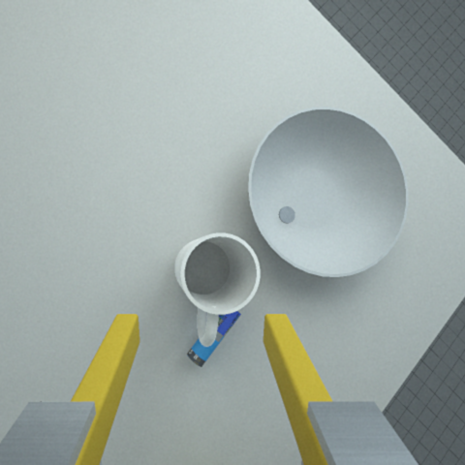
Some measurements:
I can touch the coin with my fingertips by moving 102 mm to the right, 33 mm up and 182 mm forward.
For the battery versus the spot at [79, 34], the item nearer the tool tip is the battery.
Moving straight along its axis, the tool tip reaches the level of the mug after 149 mm.
The bowl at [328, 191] sits 262 mm from the gripper's fingertips.
The off-center distance of the mug from the gripper centerline is 18 mm to the right.
